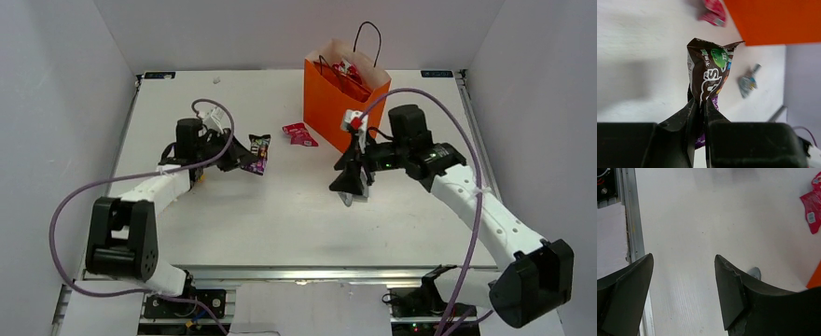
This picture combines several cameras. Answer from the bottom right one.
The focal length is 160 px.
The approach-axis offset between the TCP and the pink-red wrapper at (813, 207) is 6.9 inches.
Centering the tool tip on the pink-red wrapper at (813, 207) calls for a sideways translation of 10.0 inches right.
